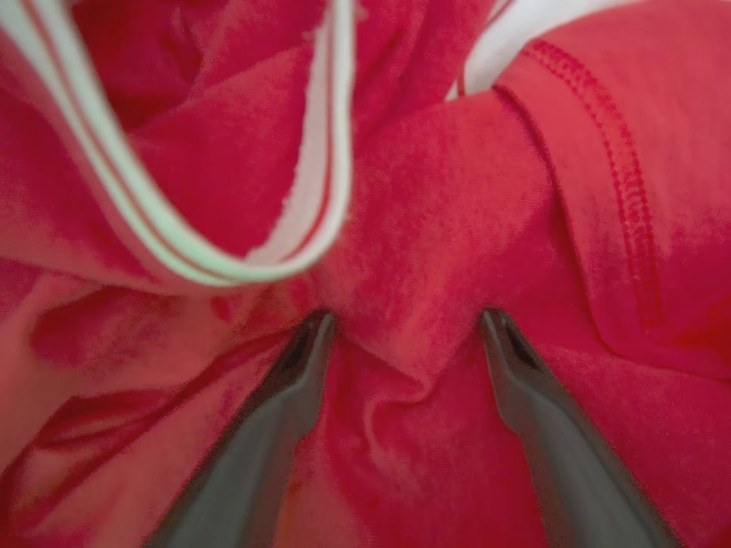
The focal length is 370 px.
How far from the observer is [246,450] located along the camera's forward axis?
6.7cm

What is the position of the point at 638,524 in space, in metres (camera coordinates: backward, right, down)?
(-0.049, 0.041, 0.038)

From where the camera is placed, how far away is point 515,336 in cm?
8.7

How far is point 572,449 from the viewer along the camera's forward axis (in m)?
0.06

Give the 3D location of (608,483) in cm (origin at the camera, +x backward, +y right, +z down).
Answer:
(-5.4, 3.9, 3.4)

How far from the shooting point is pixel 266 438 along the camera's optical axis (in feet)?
0.23

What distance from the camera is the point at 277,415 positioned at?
7.4 centimetres

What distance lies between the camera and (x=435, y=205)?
0.09 metres

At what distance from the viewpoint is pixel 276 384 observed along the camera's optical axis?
8.1 centimetres

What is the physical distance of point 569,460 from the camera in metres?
0.06

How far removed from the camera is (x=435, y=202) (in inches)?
3.53
